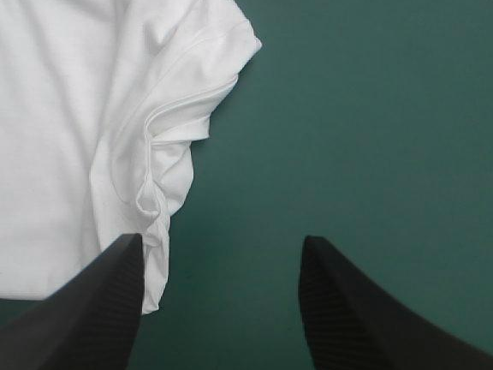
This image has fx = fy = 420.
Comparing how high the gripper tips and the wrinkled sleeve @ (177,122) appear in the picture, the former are lower.
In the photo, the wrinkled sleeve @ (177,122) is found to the left of the gripper.
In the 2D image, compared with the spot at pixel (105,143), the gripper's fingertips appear lower.
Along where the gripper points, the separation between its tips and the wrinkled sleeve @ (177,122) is 19.4 centimeters.
